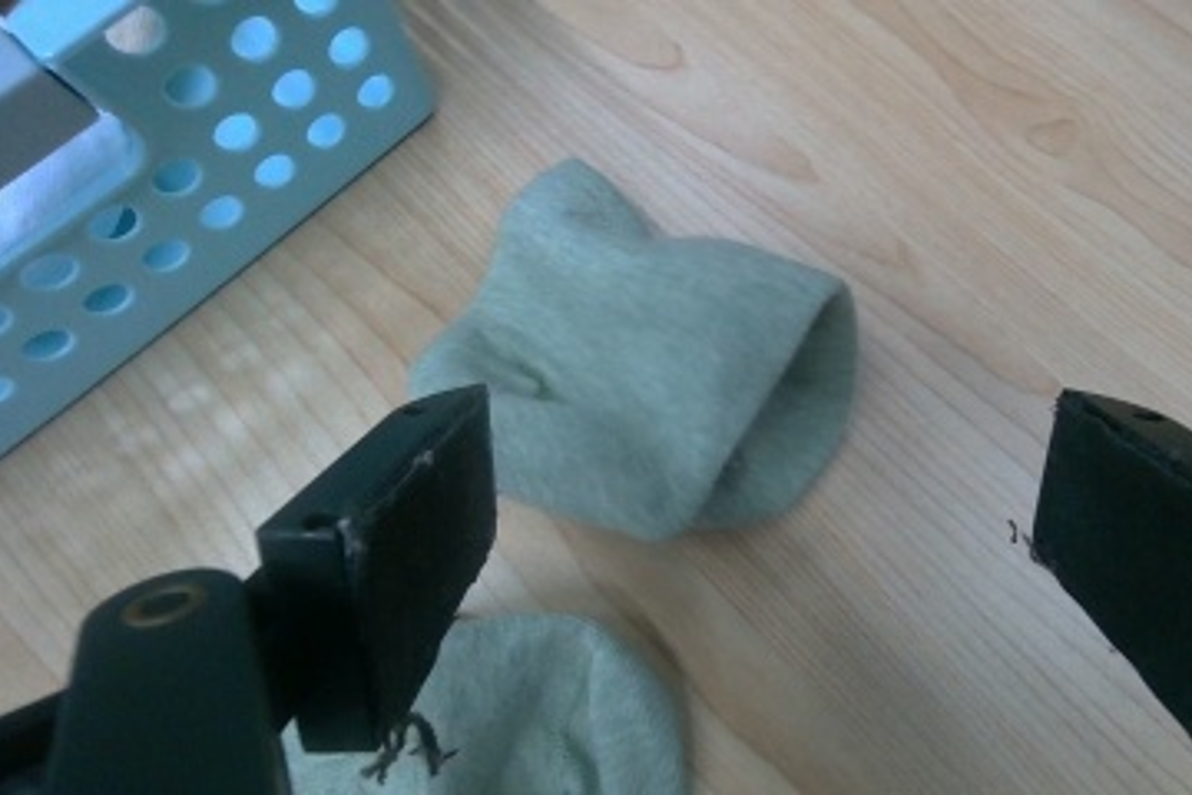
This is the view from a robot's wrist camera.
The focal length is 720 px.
The light blue perforated basket seen at (259, 94) is the target. Which way does the grey-green sock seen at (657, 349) have to move in the image to reach it, right or left?
Options: right | left
-> left
Is the grey-green sock more than 0.14 metres wide?
Options: No | Yes
-> No
can you tell me if the grey-green sock is down or up from the light blue perforated basket seen at (259, 94) in the picture?
Options: down | up
-> down
